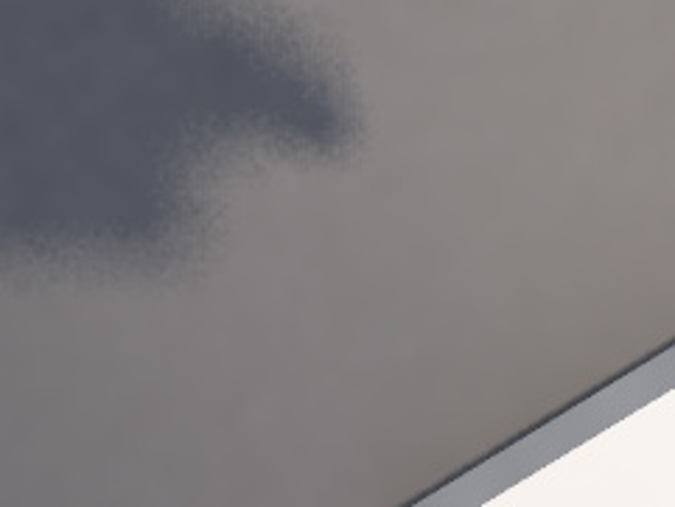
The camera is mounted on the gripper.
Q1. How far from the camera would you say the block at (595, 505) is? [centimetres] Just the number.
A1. 32.1

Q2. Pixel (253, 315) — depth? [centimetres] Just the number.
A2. 33.0

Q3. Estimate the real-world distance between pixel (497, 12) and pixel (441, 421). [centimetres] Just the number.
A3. 8.7

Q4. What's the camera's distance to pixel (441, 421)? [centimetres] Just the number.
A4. 33.6

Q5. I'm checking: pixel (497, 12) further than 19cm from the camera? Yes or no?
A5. yes

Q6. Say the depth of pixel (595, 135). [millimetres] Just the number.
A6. 321

